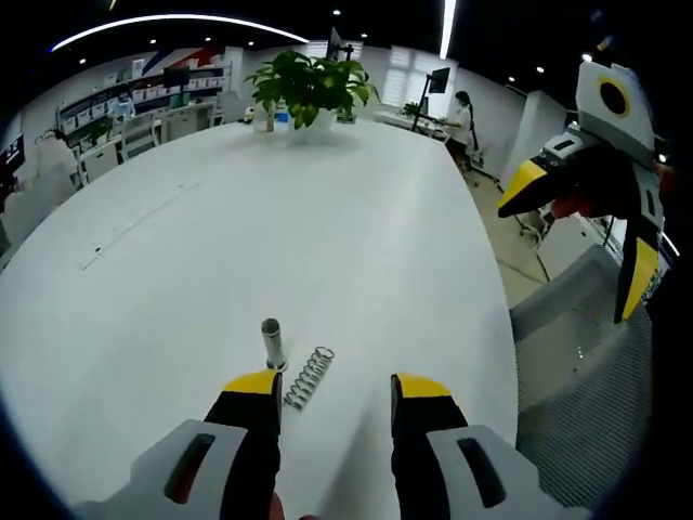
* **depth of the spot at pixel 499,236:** 87.1 inches
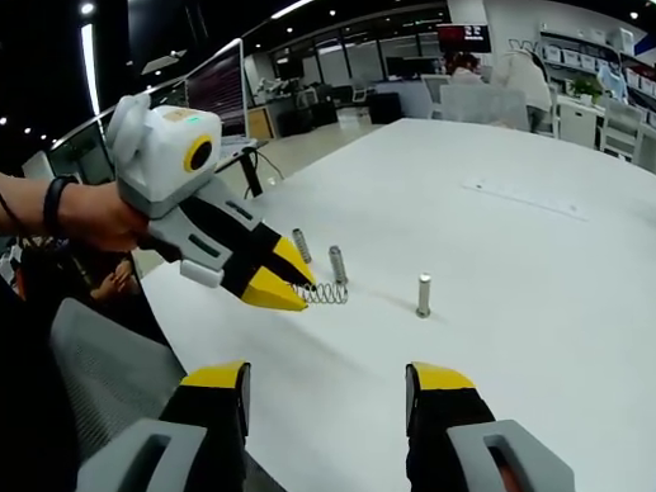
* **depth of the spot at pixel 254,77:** 198.8 inches
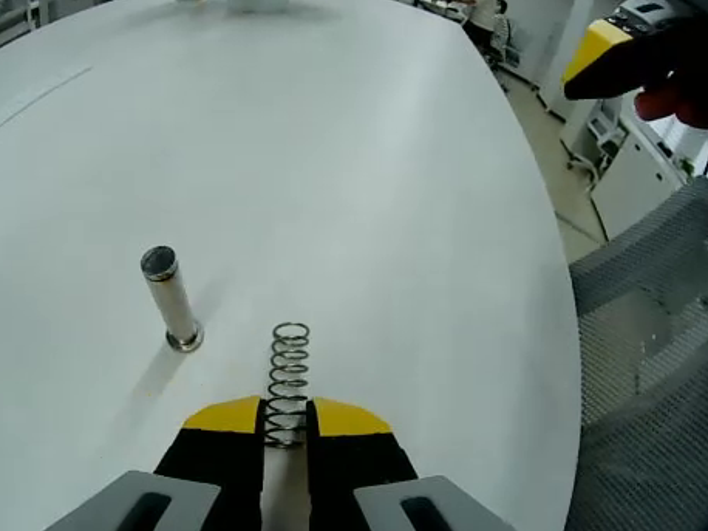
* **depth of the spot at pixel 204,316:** 5.4 inches
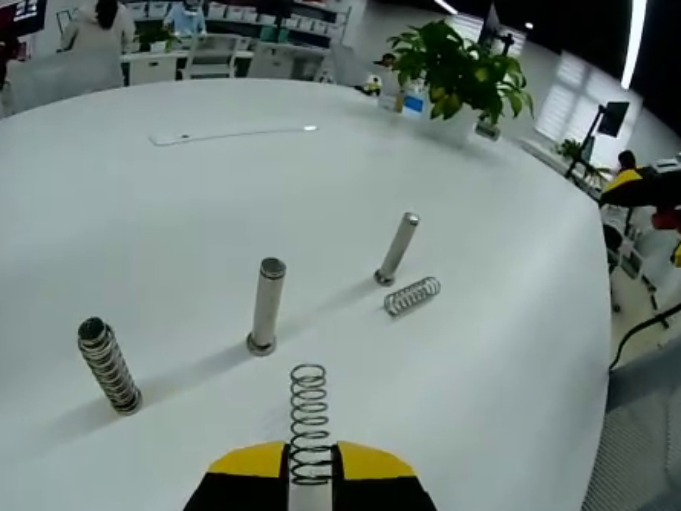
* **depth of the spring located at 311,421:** 5.7 inches
